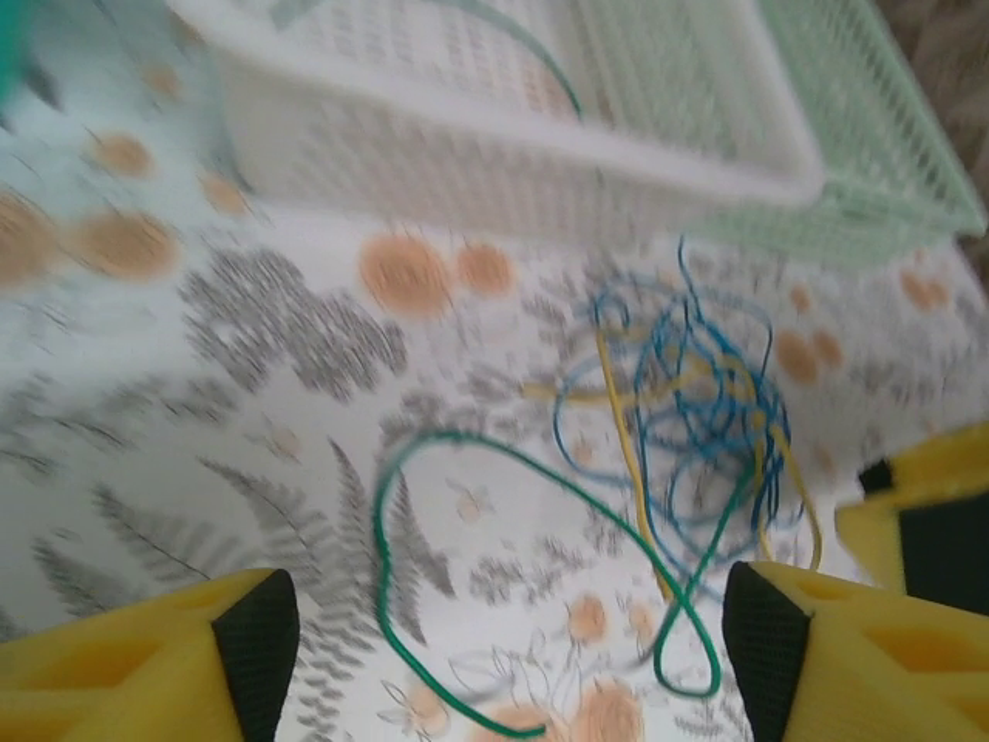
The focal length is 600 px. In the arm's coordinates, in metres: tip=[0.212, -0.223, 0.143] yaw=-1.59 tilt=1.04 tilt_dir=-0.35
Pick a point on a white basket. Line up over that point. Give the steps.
White basket: pixel (399, 108)
Spot straight below the gripper: (317, 647)
Offset right in the picture ≈ -0.021 m (measured parallel to the ground, though from here the point appears right of the landing spot)
Offset up in the picture ≈ 0.123 m
Picture right, in the arm's axes = (cos(yaw), sin(yaw)) = (cos(-1.59), sin(-1.59)) = (-0.019, -1.000)
Picture up, in the arm's axes = (-sin(yaw), cos(yaw)) = (1.000, -0.019)
Move = offset right × picture right + offset up × picture up = -0.021 × (-0.019, -1.000) + 0.123 × (1.000, -0.019) = (0.123, 0.019) m
New position = tip + move = (0.212, -0.223) + (0.123, 0.019) = (0.335, -0.204) m
Length of the move = √(0.123² + 0.019²) = 0.124 m
Lined up before the move (within 0.02 m)? 0.124 ≥ 0.02, so no
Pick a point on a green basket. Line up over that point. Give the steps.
Green basket: pixel (901, 194)
Spot straight below the gripper: (317, 647)
Offset right in the picture ≈ 0.280 m
Offset up in the picture ≈ 0.242 m
Picture right, in the arm's axes = (cos(yaw), sin(yaw)) = (cos(-1.59), sin(-1.59)) = (-0.019, -1.000)
Picture up, in the arm's axes = (-sin(yaw), cos(yaw)) = (1.000, -0.019)
Move = offset right × picture right + offset up × picture up = 0.280 × (-0.019, -1.000) + 0.242 × (1.000, -0.019) = (0.237, -0.285) m
New position = tip + move = (0.212, -0.223) + (0.237, -0.285) = (0.449, -0.508) m
Length of the move = √(0.237² + (-0.285)²) = 0.371 m
Lined up before the move (within 0.02 m)? 0.371 ≥ 0.02, so no
